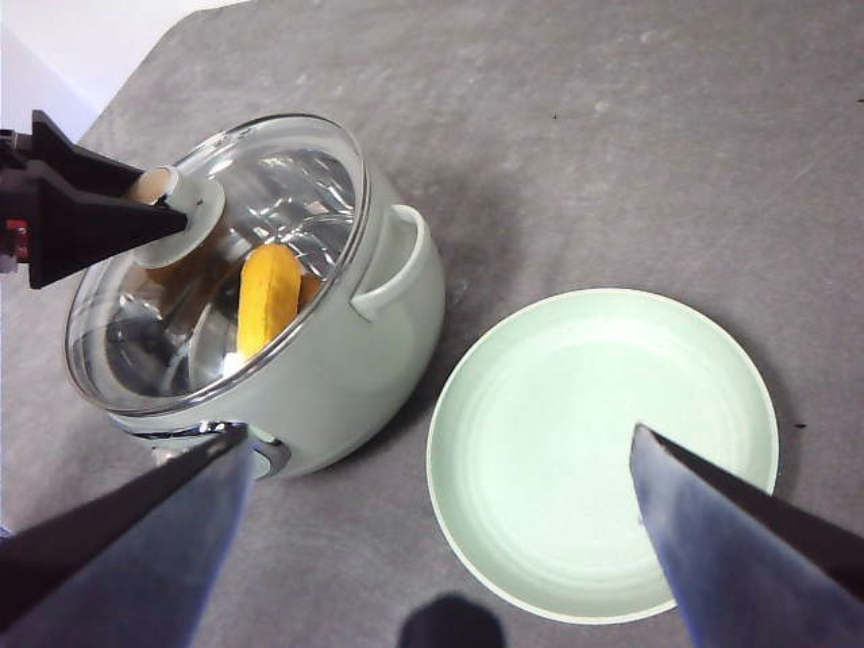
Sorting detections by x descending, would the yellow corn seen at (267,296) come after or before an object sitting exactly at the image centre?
After.
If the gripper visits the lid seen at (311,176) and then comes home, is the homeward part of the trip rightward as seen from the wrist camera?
Yes.
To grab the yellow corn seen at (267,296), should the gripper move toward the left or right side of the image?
Left.
